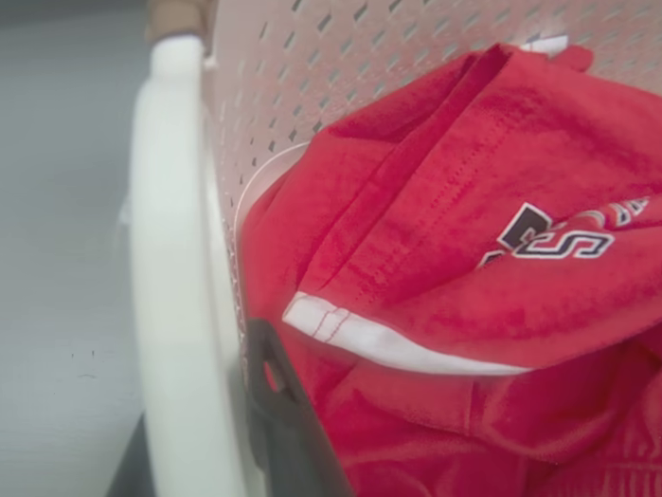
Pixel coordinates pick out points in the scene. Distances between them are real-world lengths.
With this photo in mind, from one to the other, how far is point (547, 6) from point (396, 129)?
0.065 metres

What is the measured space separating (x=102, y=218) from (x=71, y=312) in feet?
0.161

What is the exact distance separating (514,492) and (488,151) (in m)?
0.118

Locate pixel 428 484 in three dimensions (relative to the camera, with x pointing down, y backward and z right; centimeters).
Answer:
(8.5, -16.9, 3.5)

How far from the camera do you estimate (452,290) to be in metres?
0.154

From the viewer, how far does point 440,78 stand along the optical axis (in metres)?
0.193

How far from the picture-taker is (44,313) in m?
0.201

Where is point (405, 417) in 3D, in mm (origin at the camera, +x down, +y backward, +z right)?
(60, -166, 26)

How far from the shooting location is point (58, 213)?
212 mm

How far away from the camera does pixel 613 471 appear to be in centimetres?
14.8

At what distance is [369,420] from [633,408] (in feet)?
0.262

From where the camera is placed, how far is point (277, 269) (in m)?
0.167

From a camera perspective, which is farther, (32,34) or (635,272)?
(32,34)

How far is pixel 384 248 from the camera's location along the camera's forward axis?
0.168m

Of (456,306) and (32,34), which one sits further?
(32,34)

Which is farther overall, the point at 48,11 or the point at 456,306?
the point at 48,11

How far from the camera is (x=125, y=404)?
203 mm

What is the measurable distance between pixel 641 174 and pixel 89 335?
22.9 cm

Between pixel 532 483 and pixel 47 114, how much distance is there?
0.264 metres

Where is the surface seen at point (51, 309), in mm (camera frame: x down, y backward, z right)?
(29, -202, -135)

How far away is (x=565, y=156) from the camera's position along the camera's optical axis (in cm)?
17.5
